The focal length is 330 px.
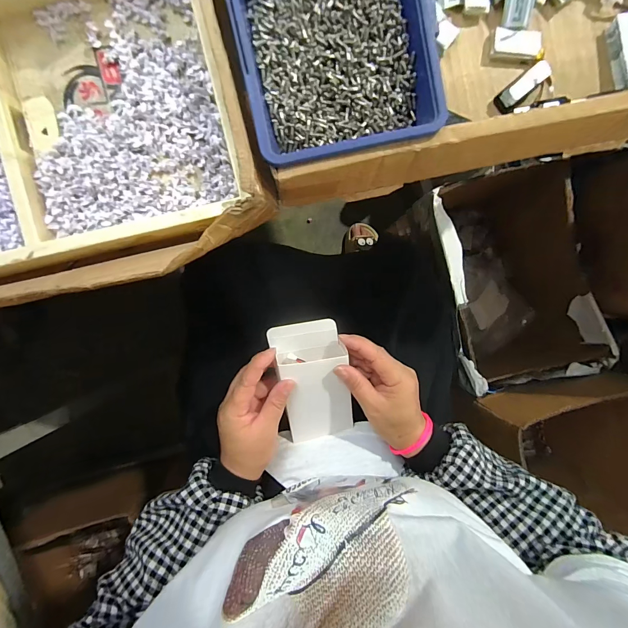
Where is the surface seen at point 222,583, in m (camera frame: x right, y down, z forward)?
(-0.060, 0.177, 0.215)

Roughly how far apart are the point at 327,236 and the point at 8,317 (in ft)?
2.975

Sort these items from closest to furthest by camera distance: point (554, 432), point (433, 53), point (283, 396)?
point (433, 53) < point (283, 396) < point (554, 432)

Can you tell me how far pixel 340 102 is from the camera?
23.0cm

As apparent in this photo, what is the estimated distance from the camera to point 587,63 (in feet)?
0.879

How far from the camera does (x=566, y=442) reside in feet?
2.860

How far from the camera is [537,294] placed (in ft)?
2.608

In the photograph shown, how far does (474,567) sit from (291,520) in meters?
0.120

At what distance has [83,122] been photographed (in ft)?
0.806

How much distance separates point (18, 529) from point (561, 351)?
1361 mm

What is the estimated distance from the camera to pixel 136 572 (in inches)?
11.58

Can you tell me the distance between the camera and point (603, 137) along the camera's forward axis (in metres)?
0.258

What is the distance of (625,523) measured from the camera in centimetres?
71.4

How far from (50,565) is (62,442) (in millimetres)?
314

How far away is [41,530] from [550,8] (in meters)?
1.325

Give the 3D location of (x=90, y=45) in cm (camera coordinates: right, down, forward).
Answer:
(-17.0, -20.4, 25.0)

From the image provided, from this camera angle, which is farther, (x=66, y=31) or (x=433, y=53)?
(x=66, y=31)

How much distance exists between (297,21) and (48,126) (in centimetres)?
20.3

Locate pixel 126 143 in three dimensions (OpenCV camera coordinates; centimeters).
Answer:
(-14.0, -12.7, 24.5)

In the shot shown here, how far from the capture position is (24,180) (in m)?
0.238

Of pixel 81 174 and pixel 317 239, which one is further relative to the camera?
pixel 317 239

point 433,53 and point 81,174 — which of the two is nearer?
point 433,53

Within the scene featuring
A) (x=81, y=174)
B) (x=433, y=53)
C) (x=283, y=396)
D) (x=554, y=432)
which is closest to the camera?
(x=433, y=53)
